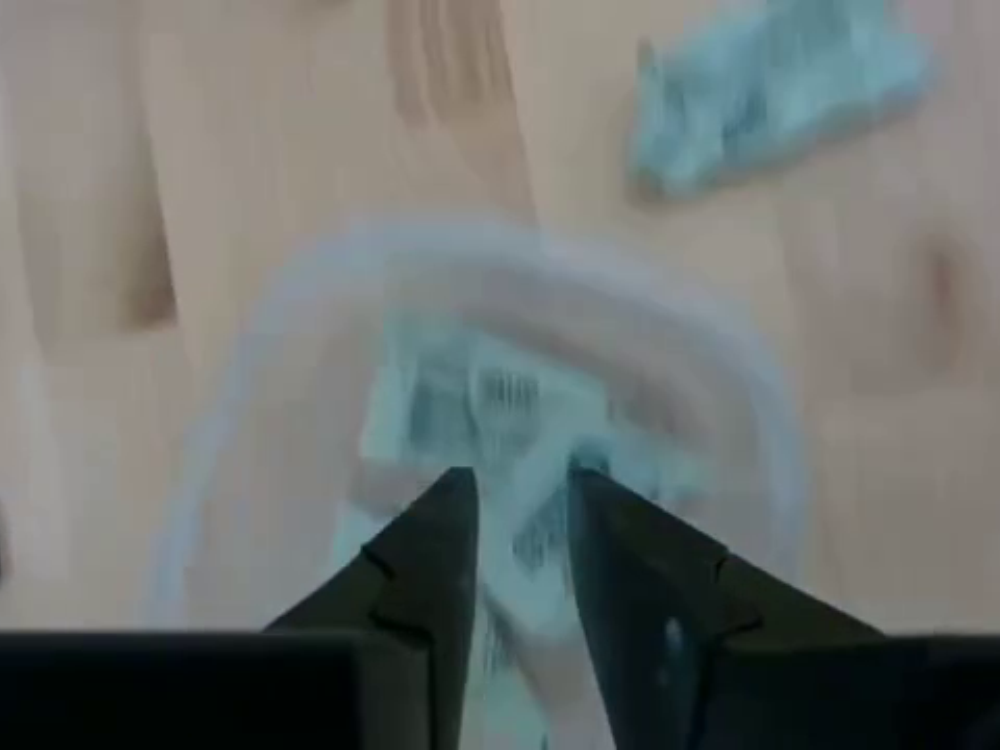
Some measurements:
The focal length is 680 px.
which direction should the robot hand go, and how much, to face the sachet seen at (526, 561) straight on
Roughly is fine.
Jog 1 cm right and 3 cm down.
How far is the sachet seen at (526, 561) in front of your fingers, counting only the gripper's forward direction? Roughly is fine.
3 cm in the pointing direction.
